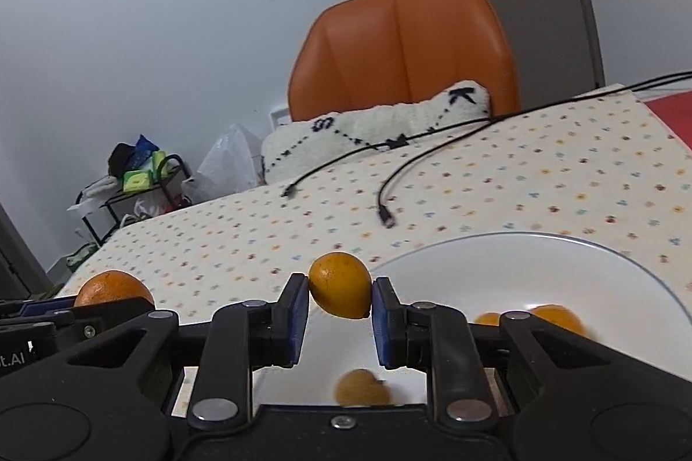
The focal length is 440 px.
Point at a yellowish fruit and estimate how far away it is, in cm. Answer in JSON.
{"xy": [338, 279], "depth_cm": 13.7}
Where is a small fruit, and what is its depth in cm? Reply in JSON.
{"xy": [113, 284], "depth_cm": 18.0}
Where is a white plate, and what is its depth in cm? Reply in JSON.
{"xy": [628, 310], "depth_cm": 16.4}
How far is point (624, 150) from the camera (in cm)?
31.7
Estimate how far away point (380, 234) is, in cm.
35.1
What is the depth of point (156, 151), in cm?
186.0
